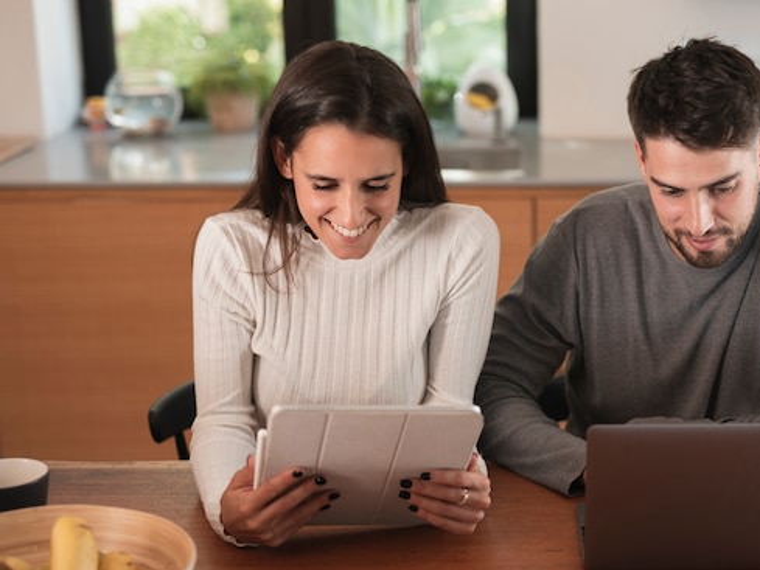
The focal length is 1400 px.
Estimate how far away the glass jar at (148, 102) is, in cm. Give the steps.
Endpoints: (105, 102), (183, 102)
Physical span ≈ 20.1 cm
Span in the image = 183 - 105 = 78 px
Distance from the camera = focal length × physical span / span in the image = 1400 × 20.1 / 78 = 360.8 cm
